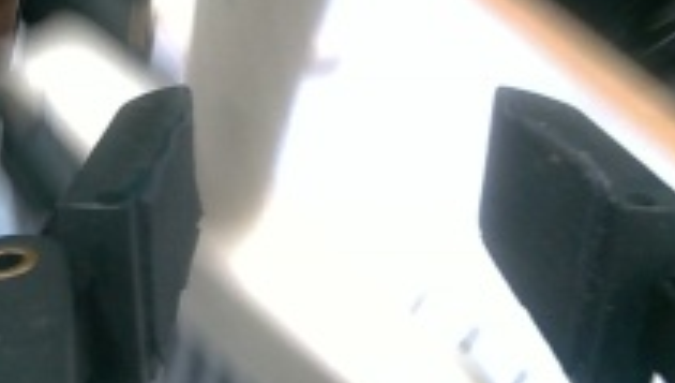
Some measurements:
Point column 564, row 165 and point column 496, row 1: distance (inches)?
Somewhere around 21.3 inches.
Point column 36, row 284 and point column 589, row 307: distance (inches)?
Somewhere around 2.3 inches.
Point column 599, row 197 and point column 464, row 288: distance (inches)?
Somewhere around 11.1 inches.
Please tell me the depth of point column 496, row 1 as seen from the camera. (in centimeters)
59.1 centimeters or so.
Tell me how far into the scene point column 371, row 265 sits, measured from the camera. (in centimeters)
About 34.9 centimeters from the camera.
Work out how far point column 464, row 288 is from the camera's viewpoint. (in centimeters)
That's 35.5 centimeters.
